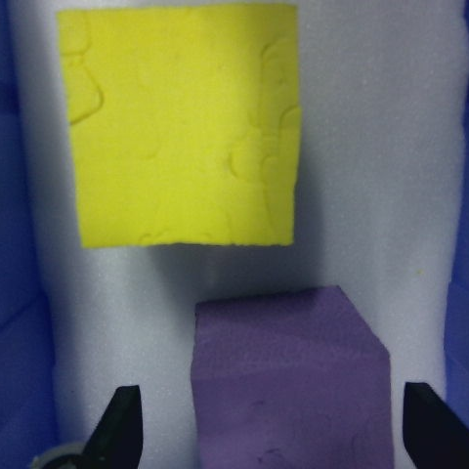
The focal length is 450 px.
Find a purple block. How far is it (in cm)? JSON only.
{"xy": [290, 381], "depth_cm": 13.3}
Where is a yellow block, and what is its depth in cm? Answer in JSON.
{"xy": [178, 122], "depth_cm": 11.5}
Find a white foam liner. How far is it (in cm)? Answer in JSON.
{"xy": [378, 194], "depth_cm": 18.0}
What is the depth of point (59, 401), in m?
0.195
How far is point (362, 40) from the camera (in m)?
0.168
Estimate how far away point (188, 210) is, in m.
0.120
